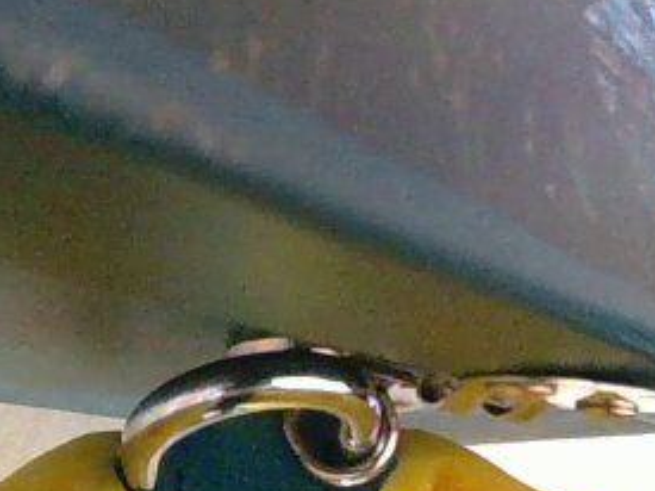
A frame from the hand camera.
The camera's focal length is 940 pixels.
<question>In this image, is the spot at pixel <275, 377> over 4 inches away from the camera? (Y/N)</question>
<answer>N</answer>
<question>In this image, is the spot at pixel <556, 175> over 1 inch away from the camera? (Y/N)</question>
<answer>Y</answer>
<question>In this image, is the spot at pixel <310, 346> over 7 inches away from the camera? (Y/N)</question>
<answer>N</answer>
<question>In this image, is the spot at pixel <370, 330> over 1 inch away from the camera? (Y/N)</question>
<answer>Y</answer>
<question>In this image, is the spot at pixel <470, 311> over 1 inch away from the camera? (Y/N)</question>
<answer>Y</answer>
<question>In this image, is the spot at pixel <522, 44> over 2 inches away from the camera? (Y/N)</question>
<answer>Y</answer>
